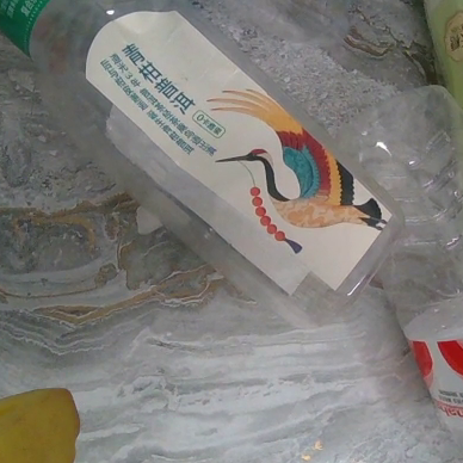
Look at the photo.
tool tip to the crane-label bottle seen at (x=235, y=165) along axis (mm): 84
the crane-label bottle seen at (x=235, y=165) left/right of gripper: left
